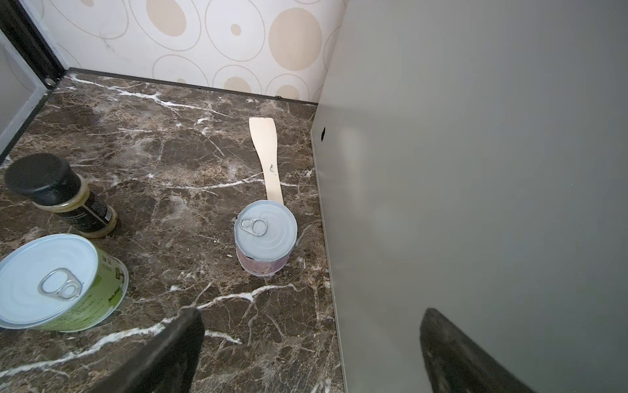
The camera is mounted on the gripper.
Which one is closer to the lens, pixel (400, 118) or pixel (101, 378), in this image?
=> Pixel (400, 118).
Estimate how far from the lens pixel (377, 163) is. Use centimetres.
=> 20.7 centimeters.
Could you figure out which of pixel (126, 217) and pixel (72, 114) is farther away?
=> Pixel (72, 114).
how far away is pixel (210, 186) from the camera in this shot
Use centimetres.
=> 34.0 centimeters.
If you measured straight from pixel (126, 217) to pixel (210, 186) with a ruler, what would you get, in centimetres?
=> 10.8 centimeters.
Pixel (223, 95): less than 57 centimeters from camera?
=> Yes.
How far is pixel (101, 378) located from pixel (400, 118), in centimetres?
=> 35.6 centimeters.
